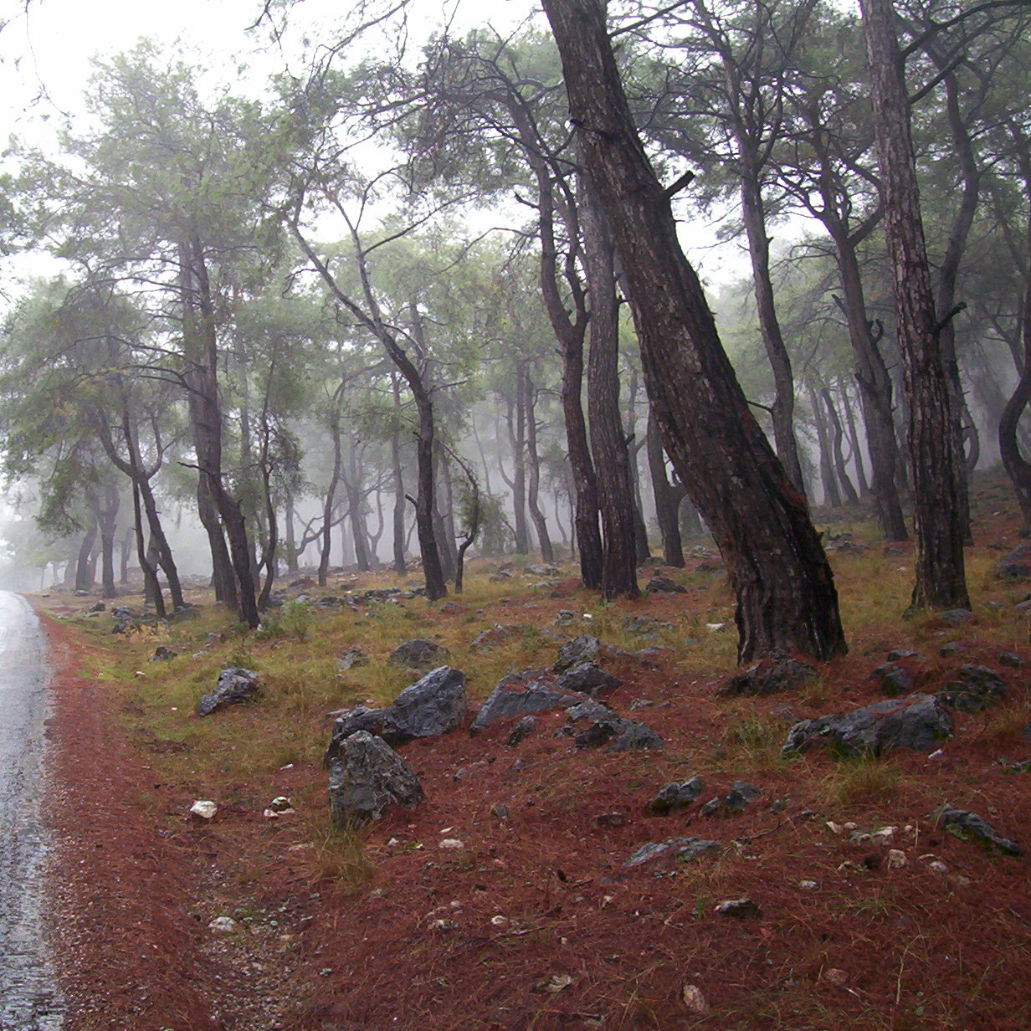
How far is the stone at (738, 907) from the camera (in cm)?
575.0
